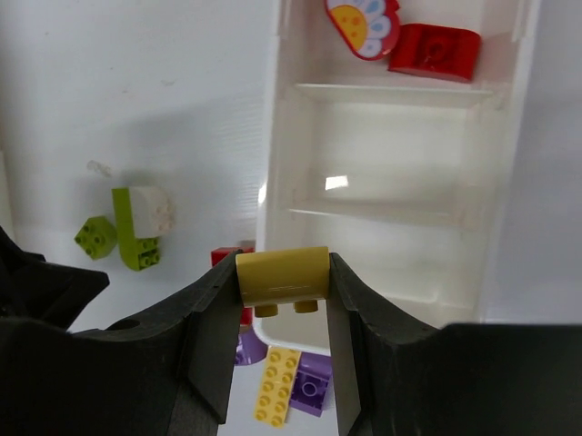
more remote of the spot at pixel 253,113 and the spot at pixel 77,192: The spot at pixel 77,192
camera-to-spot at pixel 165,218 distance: 34.2 cm
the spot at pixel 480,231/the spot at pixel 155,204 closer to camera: The spot at pixel 480,231
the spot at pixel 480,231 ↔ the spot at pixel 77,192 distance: 38.1 cm
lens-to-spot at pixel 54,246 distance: 39.1 cm
